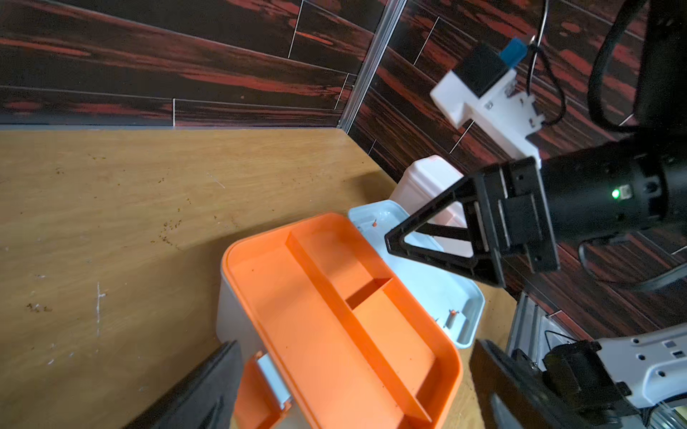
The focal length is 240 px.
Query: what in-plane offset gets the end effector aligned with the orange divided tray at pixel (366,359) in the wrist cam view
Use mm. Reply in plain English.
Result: The offset is 13 mm to the right and 124 mm down.
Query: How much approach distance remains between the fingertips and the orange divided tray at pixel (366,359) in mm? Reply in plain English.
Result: The orange divided tray at pixel (366,359): 82 mm.
